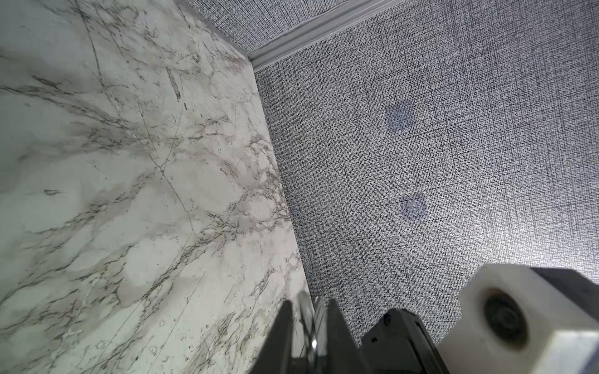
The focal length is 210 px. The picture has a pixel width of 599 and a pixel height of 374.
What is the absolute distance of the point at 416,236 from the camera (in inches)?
23.18

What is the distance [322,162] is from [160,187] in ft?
1.45

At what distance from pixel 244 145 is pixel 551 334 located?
468 mm

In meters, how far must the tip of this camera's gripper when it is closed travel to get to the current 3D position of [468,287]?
0.08

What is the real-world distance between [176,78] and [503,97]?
2.258 ft

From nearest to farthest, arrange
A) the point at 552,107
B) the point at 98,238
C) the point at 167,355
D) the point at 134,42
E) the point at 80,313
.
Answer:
the point at 80,313, the point at 98,238, the point at 167,355, the point at 134,42, the point at 552,107

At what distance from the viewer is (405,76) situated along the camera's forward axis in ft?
1.78

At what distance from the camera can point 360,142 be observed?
59.4 centimetres

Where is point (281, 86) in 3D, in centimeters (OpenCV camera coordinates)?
(-8.1, -29.8, 63.1)

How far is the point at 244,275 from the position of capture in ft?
1.21

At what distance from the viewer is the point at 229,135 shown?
0.41 m

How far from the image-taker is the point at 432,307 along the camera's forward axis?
60.5 centimetres

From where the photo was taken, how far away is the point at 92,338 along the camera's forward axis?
176 mm

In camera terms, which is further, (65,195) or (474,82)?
(474,82)

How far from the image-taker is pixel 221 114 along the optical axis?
405 mm

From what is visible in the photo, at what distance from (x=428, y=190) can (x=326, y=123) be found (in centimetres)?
32.8

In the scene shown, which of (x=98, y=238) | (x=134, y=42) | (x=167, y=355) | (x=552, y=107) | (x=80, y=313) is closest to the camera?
(x=80, y=313)

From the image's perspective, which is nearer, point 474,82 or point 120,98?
point 120,98

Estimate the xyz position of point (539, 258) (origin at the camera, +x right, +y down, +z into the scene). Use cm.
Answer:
(57.7, 15.5, 52.2)

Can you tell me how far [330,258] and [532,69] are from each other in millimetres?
663

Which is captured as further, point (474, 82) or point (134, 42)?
point (474, 82)

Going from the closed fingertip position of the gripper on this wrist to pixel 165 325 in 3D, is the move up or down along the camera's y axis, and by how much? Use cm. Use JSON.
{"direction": "down", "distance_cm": 8.8}

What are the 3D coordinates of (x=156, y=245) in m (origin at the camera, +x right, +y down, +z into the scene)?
(-0.175, 0.058, 0.240)

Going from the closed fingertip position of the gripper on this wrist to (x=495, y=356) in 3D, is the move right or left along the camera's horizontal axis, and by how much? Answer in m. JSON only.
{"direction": "right", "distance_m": 0.078}

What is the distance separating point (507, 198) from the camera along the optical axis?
521 millimetres

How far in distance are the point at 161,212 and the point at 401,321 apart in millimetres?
272

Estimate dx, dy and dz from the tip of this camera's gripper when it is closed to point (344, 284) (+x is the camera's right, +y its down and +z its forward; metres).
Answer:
(0.116, 0.224, 0.572)
